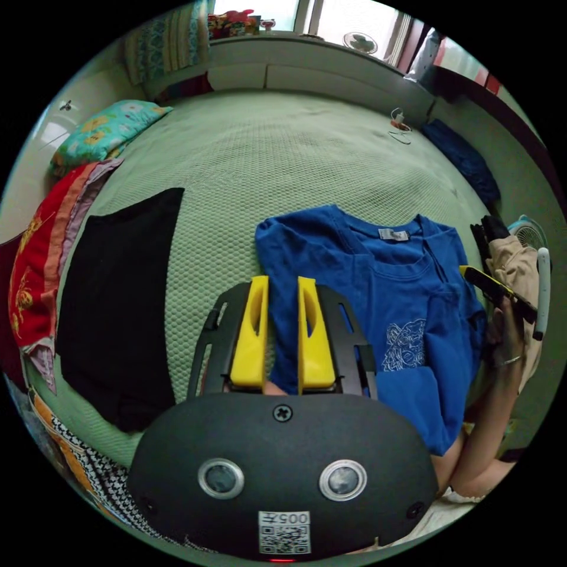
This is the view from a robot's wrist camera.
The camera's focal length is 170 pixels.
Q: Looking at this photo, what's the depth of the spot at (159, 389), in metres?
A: 0.149 m or so.
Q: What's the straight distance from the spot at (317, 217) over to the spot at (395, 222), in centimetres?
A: It comes to 17.6 cm.
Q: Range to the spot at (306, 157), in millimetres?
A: It's 298 mm away.
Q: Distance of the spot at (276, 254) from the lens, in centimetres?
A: About 20.2 cm.
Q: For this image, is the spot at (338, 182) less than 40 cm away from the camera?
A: yes
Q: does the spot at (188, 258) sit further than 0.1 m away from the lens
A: yes
